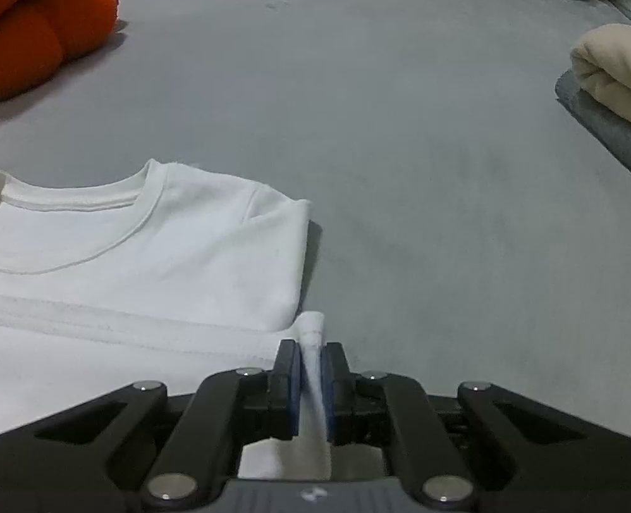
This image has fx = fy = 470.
Identify whichever of the spot at (x=206, y=403) and the spot at (x=429, y=327) lies farther from the camera. Answer in JSON.
Answer:
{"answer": "spot at (x=429, y=327)"}
What's the camera depth reading for the spot at (x=78, y=154) (millimeters)? Answer in JSON.
Answer:
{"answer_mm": 319}
Checking: how far is the spot at (x=454, y=309) from the spot at (x=547, y=420) (millimeters)? Answer in JSON.
Answer:
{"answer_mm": 128}
The spot at (x=424, y=338) from the spot at (x=206, y=403), distance (millimeters)? Answer in JSON.
Answer:
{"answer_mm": 125}
Please report the distance between the lens and the spot at (x=547, y=420). Report lengths in millimeters. Answer in JSON.
Answer:
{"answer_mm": 72}
What's the range from the camera to the spot at (x=424, y=338) (millimeters)? Answer in JSON.
Answer:
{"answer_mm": 188}
